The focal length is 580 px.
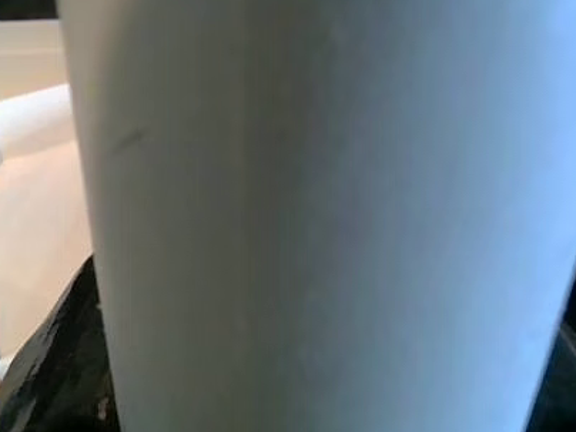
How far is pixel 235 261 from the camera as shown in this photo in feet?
0.175

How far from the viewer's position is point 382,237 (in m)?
0.052

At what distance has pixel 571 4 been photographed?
0.050 m

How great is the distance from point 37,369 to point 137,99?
3.3 centimetres

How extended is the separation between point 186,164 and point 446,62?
24mm

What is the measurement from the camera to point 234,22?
0.045 meters

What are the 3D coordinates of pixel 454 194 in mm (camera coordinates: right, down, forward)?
(14, -2, 52)

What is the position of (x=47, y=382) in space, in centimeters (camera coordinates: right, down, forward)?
(-2.6, 1.8, 6.1)

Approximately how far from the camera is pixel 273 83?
0.047 meters

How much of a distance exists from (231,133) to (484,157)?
0.072ft

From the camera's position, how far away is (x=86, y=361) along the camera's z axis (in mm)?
63

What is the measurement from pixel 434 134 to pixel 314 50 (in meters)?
0.013

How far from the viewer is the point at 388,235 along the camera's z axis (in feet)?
0.172

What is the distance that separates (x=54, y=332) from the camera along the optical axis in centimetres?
6.5

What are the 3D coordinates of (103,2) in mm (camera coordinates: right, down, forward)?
(-17, -19, 50)

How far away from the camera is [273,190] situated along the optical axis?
50 mm

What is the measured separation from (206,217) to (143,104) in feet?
0.039
